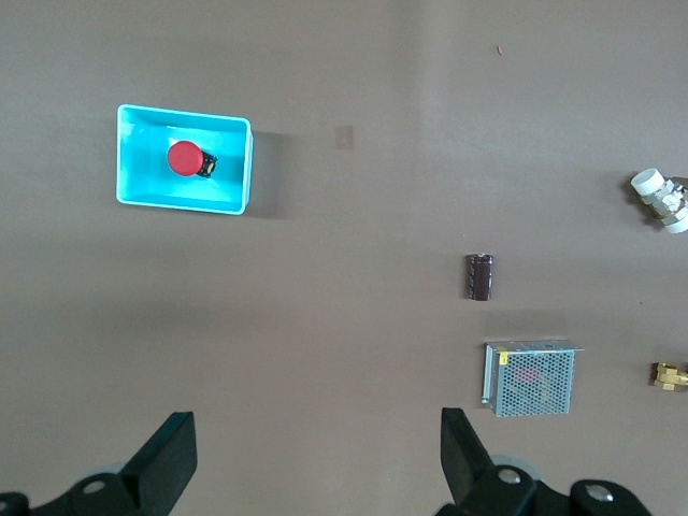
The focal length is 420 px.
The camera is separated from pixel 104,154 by 52.5 centimetres.
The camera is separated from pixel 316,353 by 59.2 centimetres.
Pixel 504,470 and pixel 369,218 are 47.0 centimetres apart.
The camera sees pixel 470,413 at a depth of 62.7 centimetres.
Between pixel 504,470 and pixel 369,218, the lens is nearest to pixel 504,470.
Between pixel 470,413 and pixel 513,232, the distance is 27.7 centimetres.
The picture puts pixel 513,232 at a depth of 58.2 centimetres.
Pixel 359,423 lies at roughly 61.6 centimetres from the camera.
